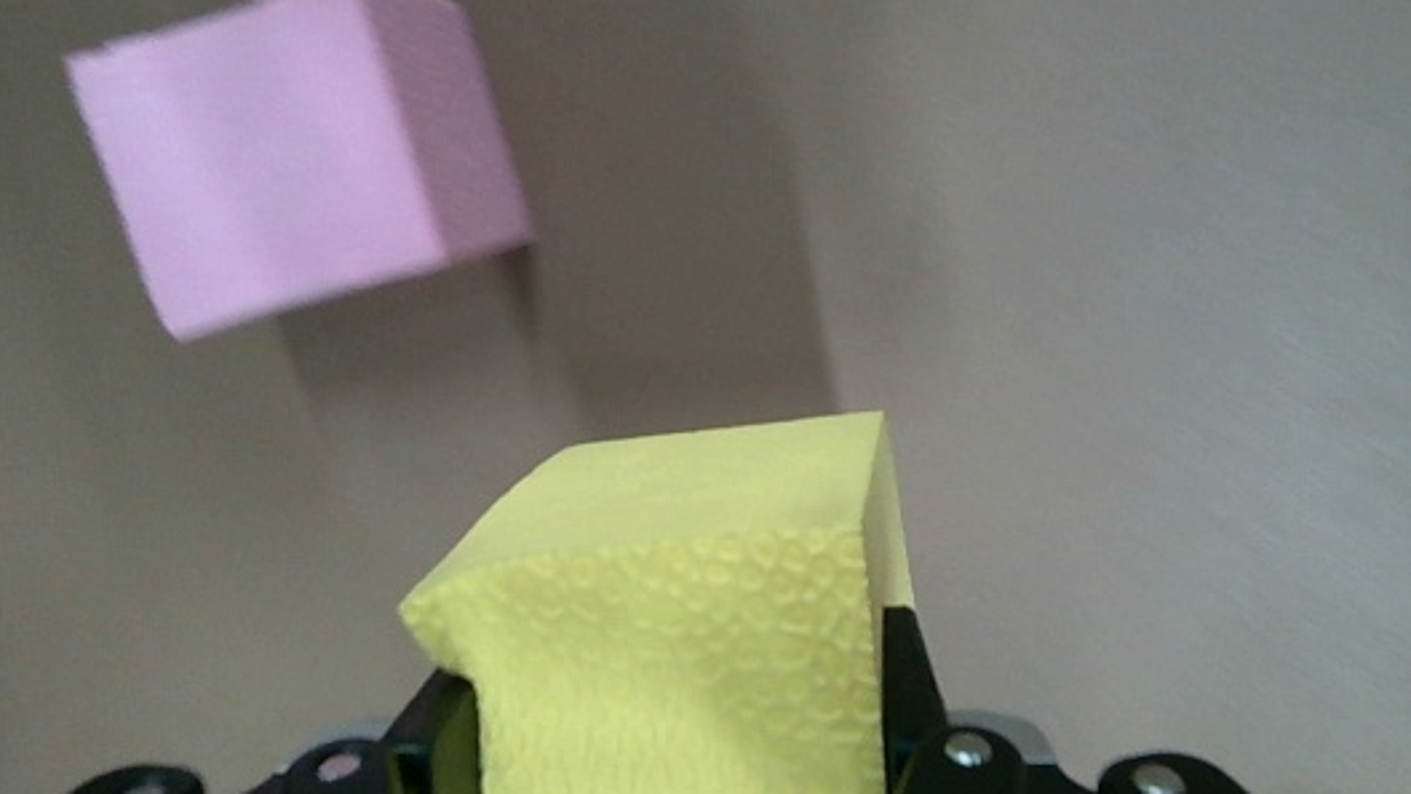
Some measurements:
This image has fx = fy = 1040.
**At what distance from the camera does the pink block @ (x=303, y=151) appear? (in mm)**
199

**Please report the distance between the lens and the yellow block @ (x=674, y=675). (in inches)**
5.1

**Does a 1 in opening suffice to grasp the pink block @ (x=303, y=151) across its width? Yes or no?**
No.

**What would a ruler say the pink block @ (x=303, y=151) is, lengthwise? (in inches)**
3.2

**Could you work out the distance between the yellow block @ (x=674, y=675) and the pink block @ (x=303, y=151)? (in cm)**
12.8

